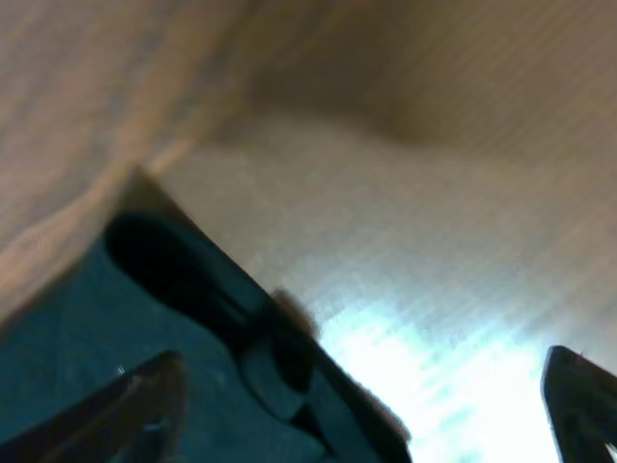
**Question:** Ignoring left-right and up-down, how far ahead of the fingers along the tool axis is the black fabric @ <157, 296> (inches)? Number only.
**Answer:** 3.0

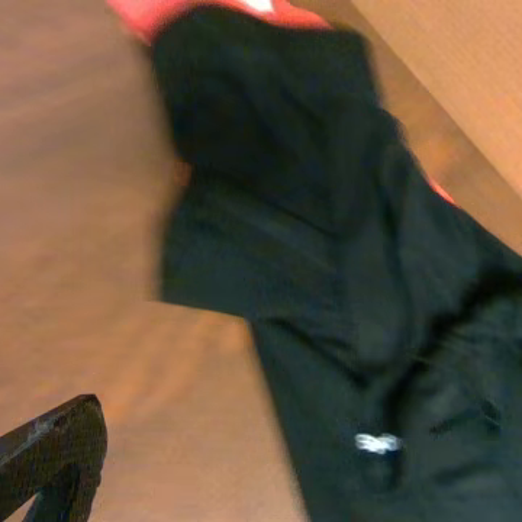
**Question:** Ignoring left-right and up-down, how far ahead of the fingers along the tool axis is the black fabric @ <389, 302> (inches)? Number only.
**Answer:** 8.6

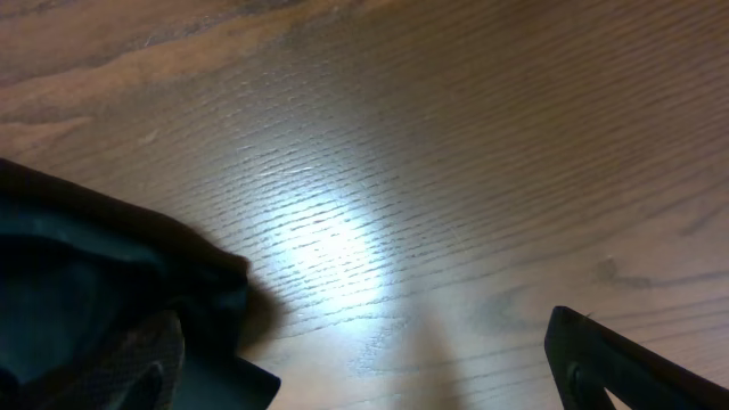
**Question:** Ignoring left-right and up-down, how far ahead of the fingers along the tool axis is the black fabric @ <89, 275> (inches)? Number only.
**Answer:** 3.6

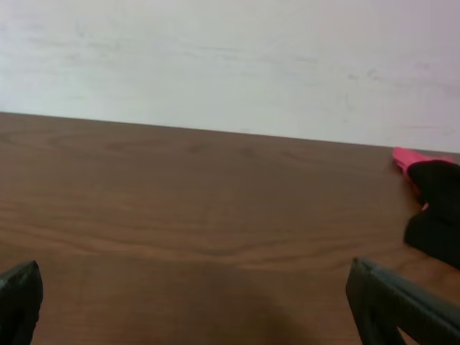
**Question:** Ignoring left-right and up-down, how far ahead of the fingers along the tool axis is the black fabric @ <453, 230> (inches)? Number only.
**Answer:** 9.9

